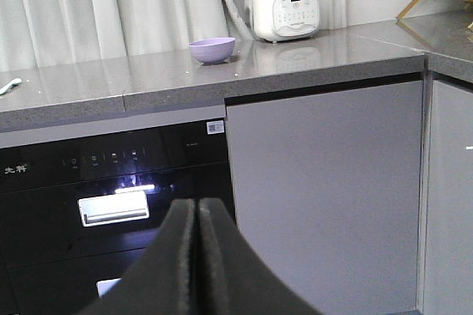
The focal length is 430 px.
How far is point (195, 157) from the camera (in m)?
1.031
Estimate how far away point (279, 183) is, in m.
1.060
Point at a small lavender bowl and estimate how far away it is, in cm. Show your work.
Position in the image: (210, 51)
Opposite edges: (191, 52), (233, 49)
Size in pixels = sqrt((233 - 191)^2 + (52 - 49)^2) = 42 px
True size ≈ 11.4 cm
Distance from the camera = focal length * true size / size in pixels = 430 * 11.4 / 42 = 116.7 cm
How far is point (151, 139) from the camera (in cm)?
101.0
